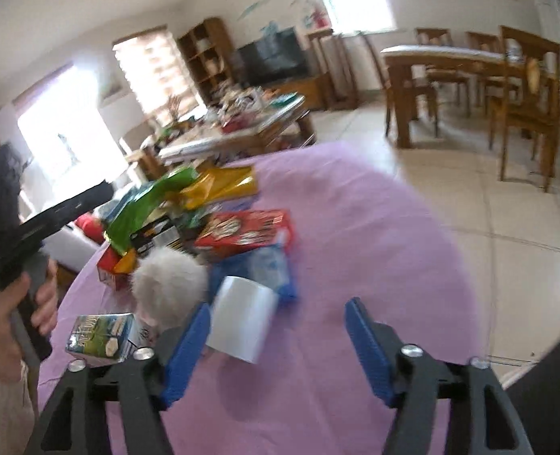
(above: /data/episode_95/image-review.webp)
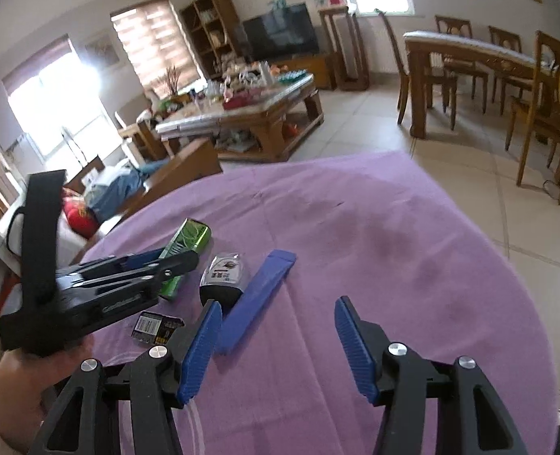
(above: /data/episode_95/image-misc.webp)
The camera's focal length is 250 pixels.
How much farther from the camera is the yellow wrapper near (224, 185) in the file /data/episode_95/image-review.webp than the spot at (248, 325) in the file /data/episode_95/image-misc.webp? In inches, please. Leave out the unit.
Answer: 7.5
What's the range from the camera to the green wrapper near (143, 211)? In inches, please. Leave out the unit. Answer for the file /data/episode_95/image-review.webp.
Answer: 12.2
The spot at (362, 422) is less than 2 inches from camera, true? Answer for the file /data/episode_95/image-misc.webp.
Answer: No
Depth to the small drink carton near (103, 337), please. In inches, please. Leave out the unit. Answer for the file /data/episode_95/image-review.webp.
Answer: 7.2
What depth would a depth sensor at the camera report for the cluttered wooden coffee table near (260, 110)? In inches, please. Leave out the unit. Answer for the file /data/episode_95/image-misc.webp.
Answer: 58.8
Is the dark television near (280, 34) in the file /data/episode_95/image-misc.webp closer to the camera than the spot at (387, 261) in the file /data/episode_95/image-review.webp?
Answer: No
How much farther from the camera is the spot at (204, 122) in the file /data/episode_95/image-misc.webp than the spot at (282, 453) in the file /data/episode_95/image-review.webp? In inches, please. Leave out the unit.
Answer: 66.9
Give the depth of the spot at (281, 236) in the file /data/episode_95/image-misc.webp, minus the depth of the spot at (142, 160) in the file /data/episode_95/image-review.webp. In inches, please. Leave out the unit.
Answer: -104.9
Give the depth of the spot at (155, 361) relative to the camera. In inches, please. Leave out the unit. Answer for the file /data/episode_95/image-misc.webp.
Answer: 2.4
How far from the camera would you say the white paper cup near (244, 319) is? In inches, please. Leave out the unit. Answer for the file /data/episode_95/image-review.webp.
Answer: 5.9
